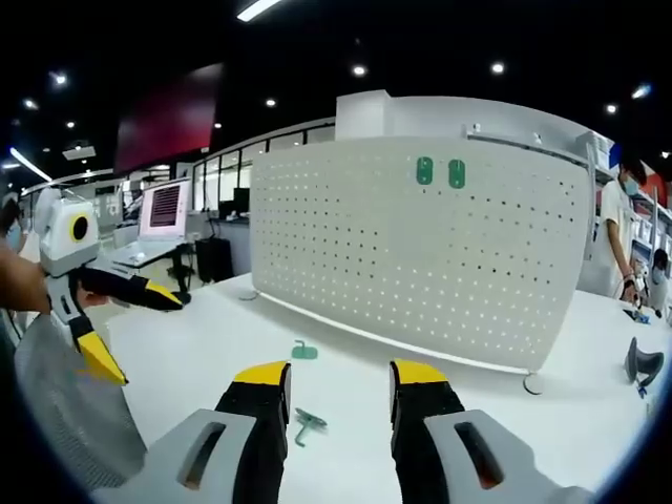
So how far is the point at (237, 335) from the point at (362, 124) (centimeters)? approximately 282.0cm
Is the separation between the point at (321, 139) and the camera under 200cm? nope
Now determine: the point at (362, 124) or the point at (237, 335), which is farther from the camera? the point at (362, 124)
